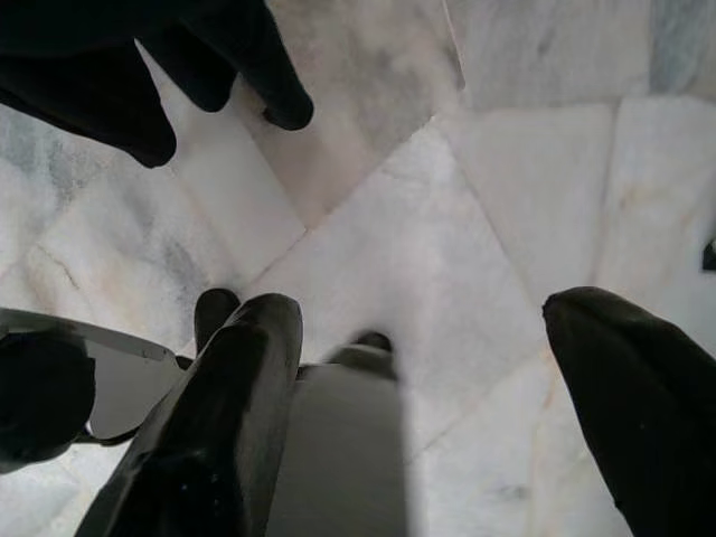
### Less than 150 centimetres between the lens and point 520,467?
yep

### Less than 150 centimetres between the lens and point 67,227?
yep

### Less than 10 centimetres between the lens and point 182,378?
yep

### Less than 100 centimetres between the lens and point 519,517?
yep

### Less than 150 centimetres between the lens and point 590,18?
yep

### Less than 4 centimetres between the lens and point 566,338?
nope

